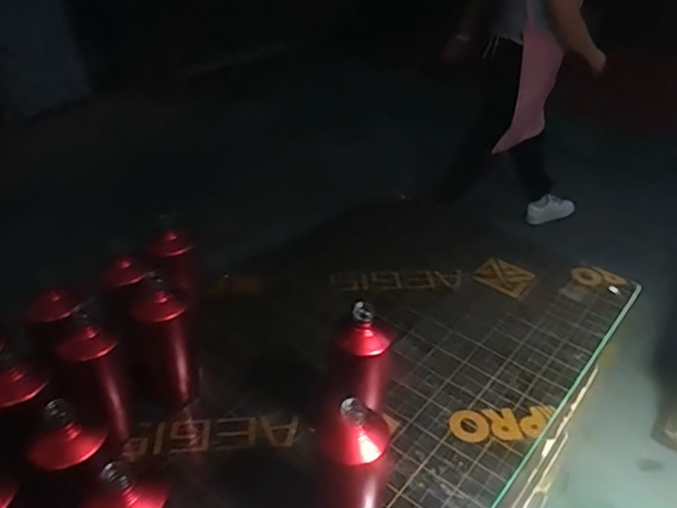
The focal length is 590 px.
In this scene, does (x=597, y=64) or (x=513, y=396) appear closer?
(x=513, y=396)

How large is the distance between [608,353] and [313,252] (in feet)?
4.664

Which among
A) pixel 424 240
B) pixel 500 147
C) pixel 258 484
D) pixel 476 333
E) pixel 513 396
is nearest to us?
pixel 258 484

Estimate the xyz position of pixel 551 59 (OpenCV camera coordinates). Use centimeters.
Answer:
(77.7, -70.8, 215.4)

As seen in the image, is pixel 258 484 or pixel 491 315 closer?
pixel 258 484

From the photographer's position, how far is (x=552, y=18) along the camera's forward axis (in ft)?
6.797

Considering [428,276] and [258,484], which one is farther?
[428,276]

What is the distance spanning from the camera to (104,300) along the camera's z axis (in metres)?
0.789

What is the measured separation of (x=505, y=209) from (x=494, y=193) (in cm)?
11.6

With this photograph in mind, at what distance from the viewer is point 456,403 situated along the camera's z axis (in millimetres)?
888

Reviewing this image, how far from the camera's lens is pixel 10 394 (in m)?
0.646

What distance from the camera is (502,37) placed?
7.068 feet

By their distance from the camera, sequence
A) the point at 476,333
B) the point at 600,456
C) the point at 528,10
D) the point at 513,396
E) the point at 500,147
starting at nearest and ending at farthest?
1. the point at 513,396
2. the point at 476,333
3. the point at 600,456
4. the point at 528,10
5. the point at 500,147

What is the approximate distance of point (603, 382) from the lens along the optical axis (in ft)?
6.477

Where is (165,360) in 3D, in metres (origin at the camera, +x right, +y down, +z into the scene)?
(-0.236, 0.145, 0.808)

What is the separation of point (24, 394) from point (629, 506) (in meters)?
1.561

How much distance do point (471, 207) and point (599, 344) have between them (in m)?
1.486

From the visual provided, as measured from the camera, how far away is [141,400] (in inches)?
32.31

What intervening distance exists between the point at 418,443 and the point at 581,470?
110.7 centimetres

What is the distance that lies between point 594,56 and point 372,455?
2068 millimetres

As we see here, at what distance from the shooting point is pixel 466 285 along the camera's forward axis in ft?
3.696

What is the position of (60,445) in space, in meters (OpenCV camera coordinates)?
(-0.272, 0.187, 0.579)

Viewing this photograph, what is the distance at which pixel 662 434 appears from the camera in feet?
5.816
